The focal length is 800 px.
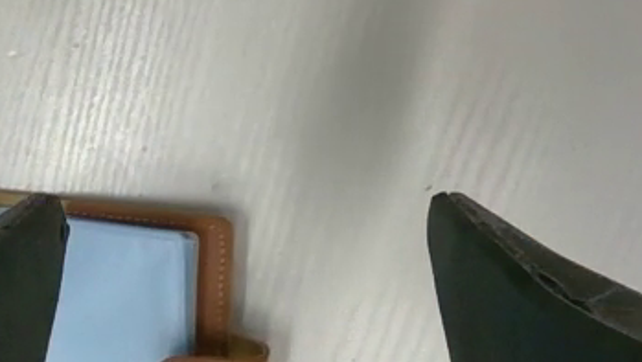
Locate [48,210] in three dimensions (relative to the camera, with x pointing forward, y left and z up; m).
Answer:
(0.133, 0.047, -0.005)

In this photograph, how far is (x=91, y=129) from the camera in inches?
10.30

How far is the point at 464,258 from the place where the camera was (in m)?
0.128

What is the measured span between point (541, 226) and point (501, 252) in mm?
161

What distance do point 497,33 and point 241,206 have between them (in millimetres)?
100

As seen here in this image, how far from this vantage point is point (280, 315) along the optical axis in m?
0.275

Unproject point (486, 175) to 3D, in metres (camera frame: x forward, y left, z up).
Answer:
(0.263, -0.053, 0.002)

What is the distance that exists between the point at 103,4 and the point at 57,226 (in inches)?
5.22

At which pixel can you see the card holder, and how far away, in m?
(120, 337), 0.270 m

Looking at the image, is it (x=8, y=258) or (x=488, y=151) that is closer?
(x=8, y=258)

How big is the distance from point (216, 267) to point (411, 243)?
6.6 cm

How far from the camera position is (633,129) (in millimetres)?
260

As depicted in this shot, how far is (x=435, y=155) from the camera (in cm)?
26.2

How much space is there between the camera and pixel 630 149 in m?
0.261

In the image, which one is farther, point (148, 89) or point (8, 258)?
point (148, 89)

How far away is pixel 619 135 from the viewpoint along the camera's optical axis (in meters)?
0.260

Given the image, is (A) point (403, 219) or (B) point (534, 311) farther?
(A) point (403, 219)

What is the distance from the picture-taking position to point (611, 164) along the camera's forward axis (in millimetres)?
262
